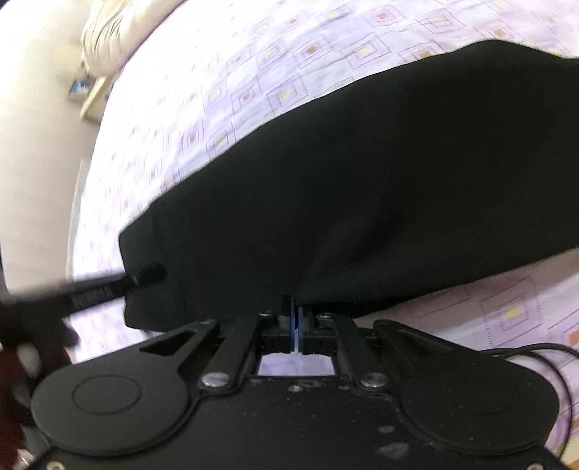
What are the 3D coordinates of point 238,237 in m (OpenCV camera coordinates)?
(-0.039, -0.004, 0.187)

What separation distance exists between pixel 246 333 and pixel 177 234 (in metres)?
0.182

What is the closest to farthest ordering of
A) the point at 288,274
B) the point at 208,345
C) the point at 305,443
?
1. the point at 305,443
2. the point at 208,345
3. the point at 288,274

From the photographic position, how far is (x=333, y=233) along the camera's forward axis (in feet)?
0.509

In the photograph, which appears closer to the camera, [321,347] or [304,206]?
[321,347]

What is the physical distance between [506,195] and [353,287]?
94 mm

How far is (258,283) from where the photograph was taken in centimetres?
16.7

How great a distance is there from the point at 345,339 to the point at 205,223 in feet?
0.553

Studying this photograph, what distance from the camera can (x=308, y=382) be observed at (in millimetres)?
60

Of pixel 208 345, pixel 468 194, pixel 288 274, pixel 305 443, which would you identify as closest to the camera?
pixel 305 443

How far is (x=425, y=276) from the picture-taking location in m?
0.121

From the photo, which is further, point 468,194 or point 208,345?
point 468,194

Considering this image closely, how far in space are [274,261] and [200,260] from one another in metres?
0.075

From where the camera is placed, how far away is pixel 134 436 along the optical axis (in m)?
0.037

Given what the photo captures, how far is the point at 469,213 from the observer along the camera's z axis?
11.2 cm

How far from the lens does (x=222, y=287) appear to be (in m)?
0.183

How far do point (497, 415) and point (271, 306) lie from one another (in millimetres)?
135

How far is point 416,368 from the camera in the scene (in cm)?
6.1

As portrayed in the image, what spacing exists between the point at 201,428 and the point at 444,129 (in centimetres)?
15.8

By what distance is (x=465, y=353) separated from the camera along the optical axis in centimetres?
6.3

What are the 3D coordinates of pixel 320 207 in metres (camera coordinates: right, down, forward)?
(0.016, -0.022, 0.164)

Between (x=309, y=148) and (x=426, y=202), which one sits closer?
(x=426, y=202)

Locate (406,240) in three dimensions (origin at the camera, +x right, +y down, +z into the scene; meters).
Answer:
(0.056, -0.001, 0.129)
